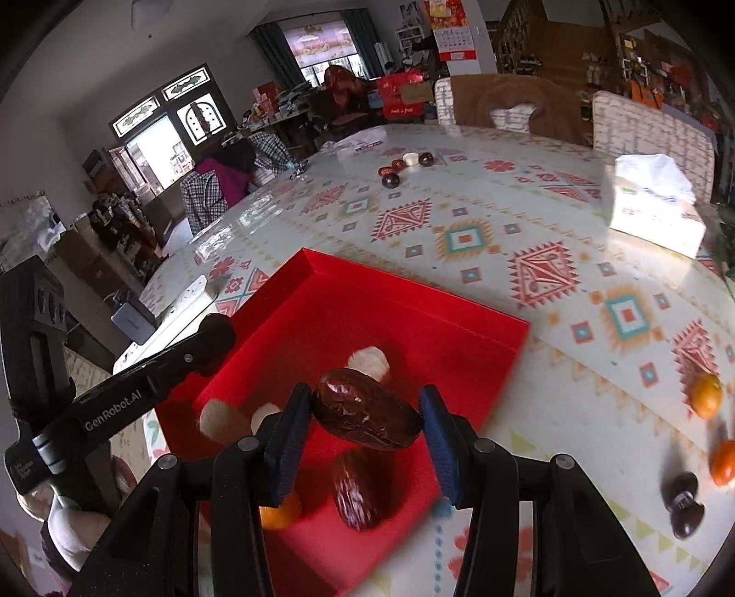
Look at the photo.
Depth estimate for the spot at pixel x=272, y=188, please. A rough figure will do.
Roughly 24 inches.

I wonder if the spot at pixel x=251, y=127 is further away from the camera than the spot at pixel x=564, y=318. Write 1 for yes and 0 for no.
1

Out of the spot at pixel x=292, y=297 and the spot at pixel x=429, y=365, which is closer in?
The spot at pixel x=429, y=365 sits closer.

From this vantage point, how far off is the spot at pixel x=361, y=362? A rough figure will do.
8 inches from the camera.

